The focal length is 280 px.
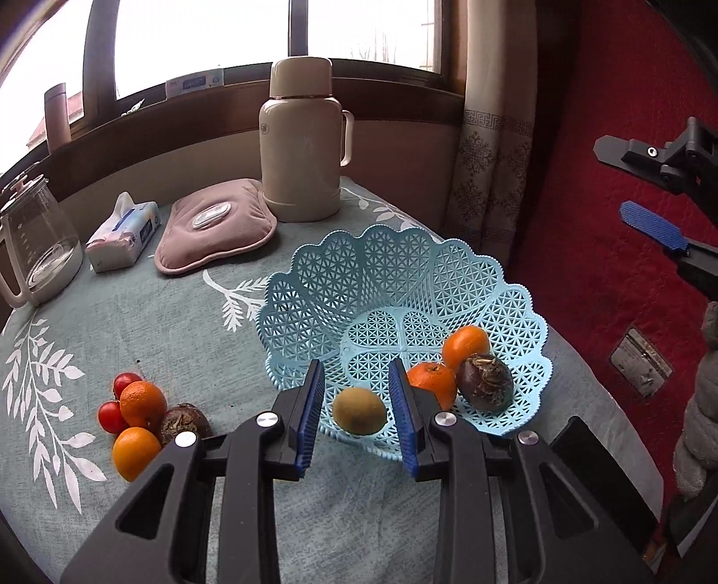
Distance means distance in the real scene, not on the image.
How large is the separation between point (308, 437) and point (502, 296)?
21.5cm

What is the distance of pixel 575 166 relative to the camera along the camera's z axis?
2.041ft

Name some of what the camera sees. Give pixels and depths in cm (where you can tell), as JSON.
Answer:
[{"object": "red wall", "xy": [606, 225]}, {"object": "pink hot-water bag", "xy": [216, 225]}, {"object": "dark passion fruit", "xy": [486, 381], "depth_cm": 15.4}, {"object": "tissue pack", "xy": [124, 236], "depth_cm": 28.1}, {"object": "light blue lattice basket", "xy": [404, 270], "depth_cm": 27.3}, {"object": "glass kettle", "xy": [38, 243]}]

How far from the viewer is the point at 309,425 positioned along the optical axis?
3.27 inches

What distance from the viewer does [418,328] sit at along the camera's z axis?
0.243 meters

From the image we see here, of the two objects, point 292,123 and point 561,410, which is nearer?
point 561,410

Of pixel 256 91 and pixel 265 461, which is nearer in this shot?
pixel 265 461

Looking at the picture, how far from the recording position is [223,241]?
0.298m

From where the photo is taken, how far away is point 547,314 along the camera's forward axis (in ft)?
2.865

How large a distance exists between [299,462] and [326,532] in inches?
4.16

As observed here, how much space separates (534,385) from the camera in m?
0.152

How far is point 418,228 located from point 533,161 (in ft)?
2.806

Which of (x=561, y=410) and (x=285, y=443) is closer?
(x=285, y=443)

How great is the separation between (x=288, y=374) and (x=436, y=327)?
0.476 feet

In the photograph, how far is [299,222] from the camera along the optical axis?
390 millimetres

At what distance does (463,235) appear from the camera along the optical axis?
0.907 m

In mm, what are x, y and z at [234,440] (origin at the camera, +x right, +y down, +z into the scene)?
(-35, 42, 67)

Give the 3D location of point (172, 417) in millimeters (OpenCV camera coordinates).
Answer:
(-126, 83, 146)
